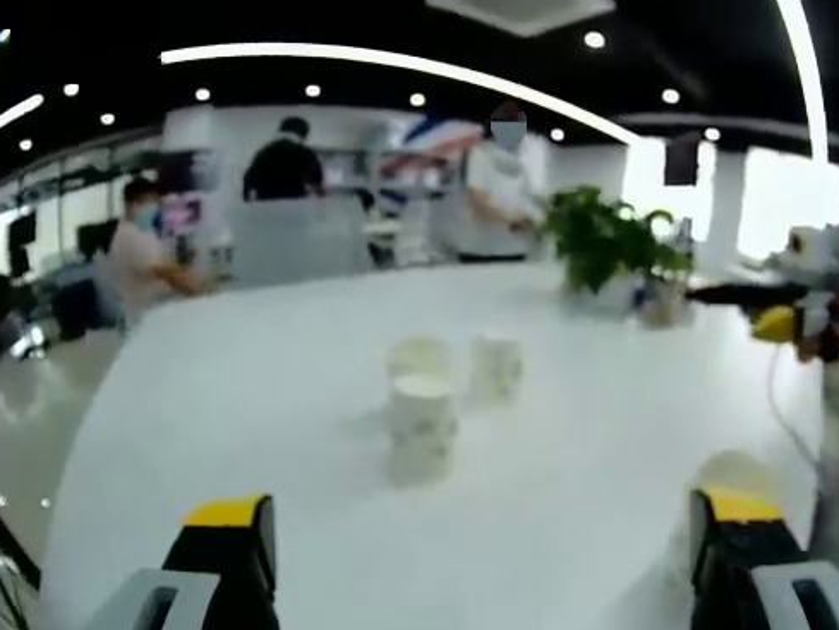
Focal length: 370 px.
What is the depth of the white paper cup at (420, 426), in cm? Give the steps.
True span ≈ 5.9 cm
Endpoints: (388, 426), (457, 426)
Apparent span = 457 − 388 = 69 px
Depth = focal length × true span / apparent span = 370 × 5.9 / 69 = 31.6 cm
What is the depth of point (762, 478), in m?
0.17
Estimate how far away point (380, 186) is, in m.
4.81
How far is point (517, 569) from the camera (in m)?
0.22
